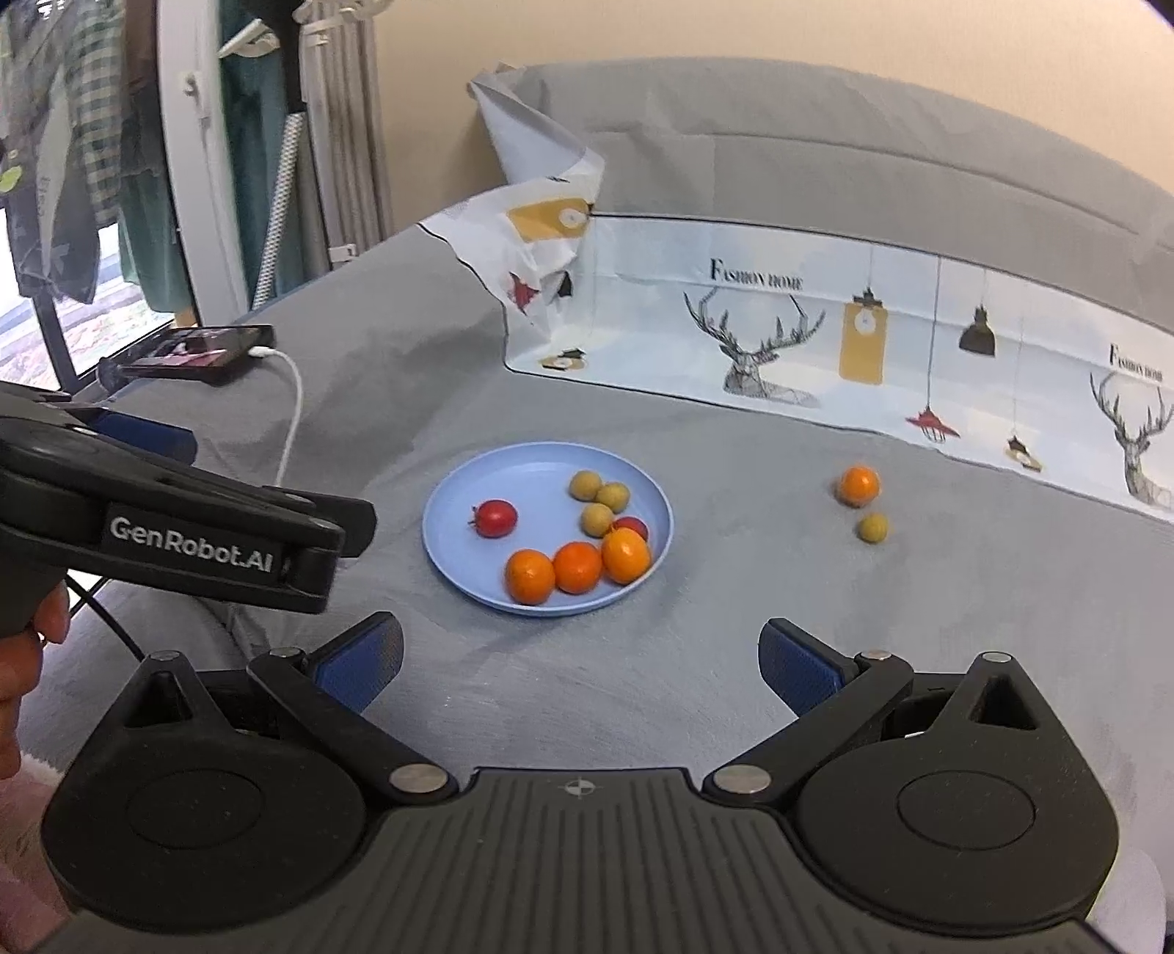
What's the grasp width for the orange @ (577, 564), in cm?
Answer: Around 3.3 centimetres across.
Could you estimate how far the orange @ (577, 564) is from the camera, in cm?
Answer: About 38.2 centimetres from the camera.
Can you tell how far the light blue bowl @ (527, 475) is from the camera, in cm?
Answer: Somewhere near 49.2 centimetres.
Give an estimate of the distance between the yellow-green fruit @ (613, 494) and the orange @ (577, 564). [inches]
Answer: My estimate is 3.7 inches.
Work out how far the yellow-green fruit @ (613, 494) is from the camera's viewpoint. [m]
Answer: Roughly 0.456 metres.
